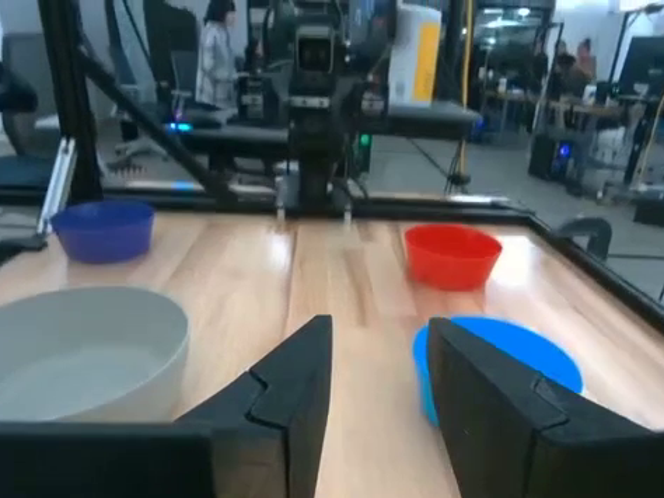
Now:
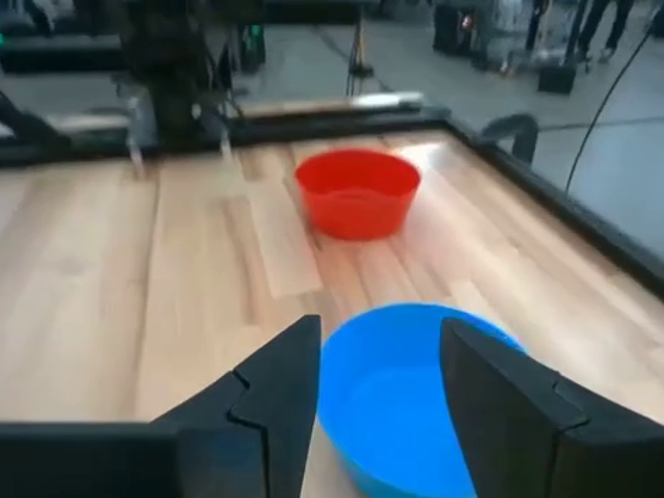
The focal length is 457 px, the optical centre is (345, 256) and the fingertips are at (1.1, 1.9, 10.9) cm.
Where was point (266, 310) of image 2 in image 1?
[374, 321]
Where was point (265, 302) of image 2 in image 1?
[373, 316]
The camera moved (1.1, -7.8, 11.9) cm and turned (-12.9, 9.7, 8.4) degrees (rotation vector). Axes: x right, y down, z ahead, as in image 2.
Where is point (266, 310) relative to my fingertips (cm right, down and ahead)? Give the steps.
In image 1: (374, 321)
Lens distortion: small
With the camera's turn undone = (374, 321) rotated by (12.9, -9.7, -8.4) degrees = (298, 219)
Parallax in y = 219 - 310 = -91 px
Pixels from centre = 219 - 256 = -37 px
Depth = (focal length × move down - pixels from centre × move ahead) / parallax = (457 × (-7.8) - (-37) × 11.9) / (-91) = (-3564.6 - (-440.3)) / (-91) = -3124.3 / (-91) = 34.3 cm
Right of the camera = (x - centre x) × depth / focal length = (266 - 345) × 34.3 / 457 = -5.9 cm
Down from the camera = (y - centre y) × depth / focal length = (310 - 256) × 34.3 / 457 = 4.1 cm
From the fingertips = (right, down, depth) - fingertips = (-5.9, 4.1, 34.3) - (1.1, 1.9, 10.9) = (-7.0, 2.2, 23.4) cm
Between the fingers? no
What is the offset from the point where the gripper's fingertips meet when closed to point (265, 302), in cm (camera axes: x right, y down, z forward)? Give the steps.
In image 1: (373, 316)
Lens distortion: small
With the camera's turn undone = (373, 316) rotated by (12.9, -9.7, -8.4) degrees = (296, 214)
Parallax in y = 214 - 302 = -88 px
Pixels from centre = 214 - 256 = -42 px
Depth = (focal length × move down - pixels from centre × move ahead) / parallax = (457 × (-7.8) - (-42) × 11.9) / (-88) = (-3564.6 - (-499.8)) / (-88) = -3064.8 / (-88) = 34.8 cm
Right of the camera = (x - centre x) × depth / focal length = (265 - 345) × 34.8 / 457 = -6.1 cm
Down from the camera = (y - centre y) × depth / focal length = (302 - 256) × 34.8 / 457 = 3.5 cm
From the fingertips = (right, down, depth) - fingertips = (-6.1, 3.5, 34.8) - (1.1, 1.9, 10.9) = (-7.2, 1.6, 23.9) cm
Between the fingers? no
